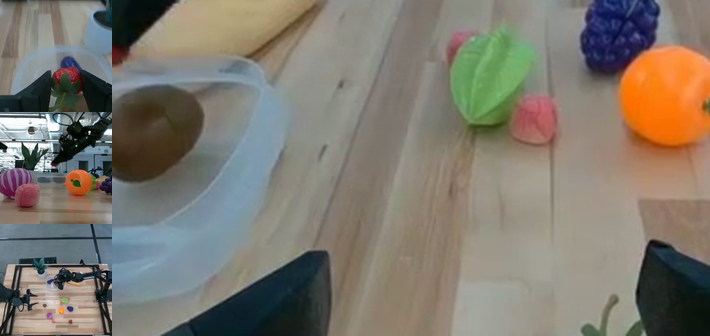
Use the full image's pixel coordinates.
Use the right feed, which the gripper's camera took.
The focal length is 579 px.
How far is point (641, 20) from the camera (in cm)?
37.2
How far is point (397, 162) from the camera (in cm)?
34.2
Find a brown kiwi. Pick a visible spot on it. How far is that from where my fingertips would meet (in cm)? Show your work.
Where the fingertips would meet: pixel (480, 274), depth ≈ 11.0 cm
Brown kiwi: pixel (144, 130), depth ≈ 31.7 cm
Forward = object depth - fingertip depth = 31.7 - 11.0 = 20.7 cm
Right of the fingertips ≈ -16.6 cm
Down from the fingertips ≈ -4.3 cm
Straight-line distance = √(forward² + right² + down²) = √(20.7² + (-16.6)² + (-4.3)²) = 26.9 cm
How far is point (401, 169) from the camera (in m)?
0.336
